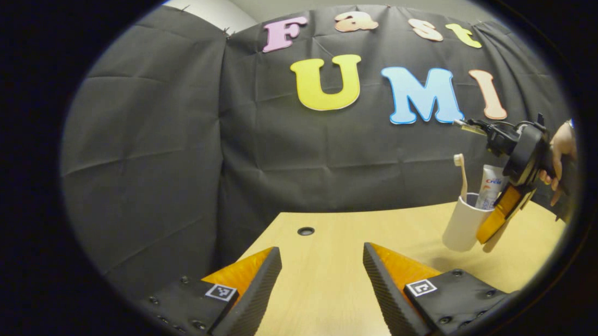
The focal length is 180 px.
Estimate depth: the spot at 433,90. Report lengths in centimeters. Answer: ~59.4 centimeters
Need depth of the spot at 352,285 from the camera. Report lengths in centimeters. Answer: ~31.3 centimeters
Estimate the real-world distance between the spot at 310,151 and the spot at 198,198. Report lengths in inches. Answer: ~25.4 inches
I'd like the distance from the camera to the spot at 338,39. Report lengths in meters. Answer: ~0.684 meters
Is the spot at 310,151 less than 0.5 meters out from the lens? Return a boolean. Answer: false
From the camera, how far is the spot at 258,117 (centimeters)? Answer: ~83.5 centimeters
